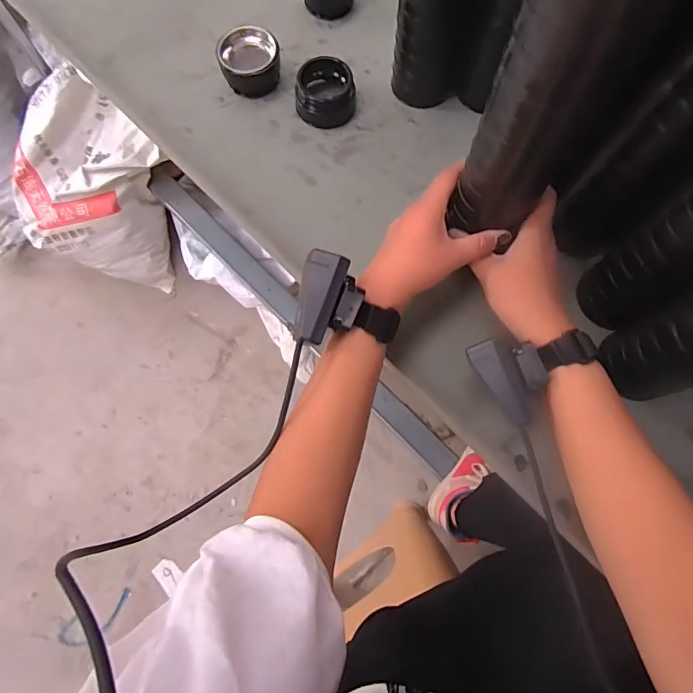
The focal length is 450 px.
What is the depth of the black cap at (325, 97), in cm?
46.3
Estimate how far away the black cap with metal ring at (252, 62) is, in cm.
47.3
